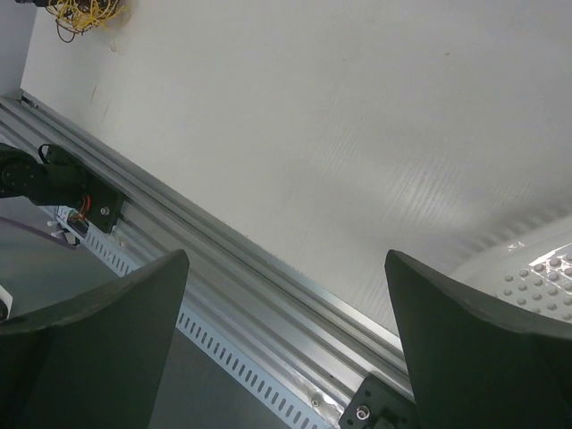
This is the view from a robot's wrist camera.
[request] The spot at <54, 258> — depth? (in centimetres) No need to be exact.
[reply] ~61 cm
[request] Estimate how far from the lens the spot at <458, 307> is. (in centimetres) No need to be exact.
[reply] ~8 cm
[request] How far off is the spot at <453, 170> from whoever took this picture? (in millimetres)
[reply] ~333 mm
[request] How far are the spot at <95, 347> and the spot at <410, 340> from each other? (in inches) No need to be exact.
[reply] ~4 in
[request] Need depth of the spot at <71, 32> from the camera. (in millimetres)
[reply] ~567 mm
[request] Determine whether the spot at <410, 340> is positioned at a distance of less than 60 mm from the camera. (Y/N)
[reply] N
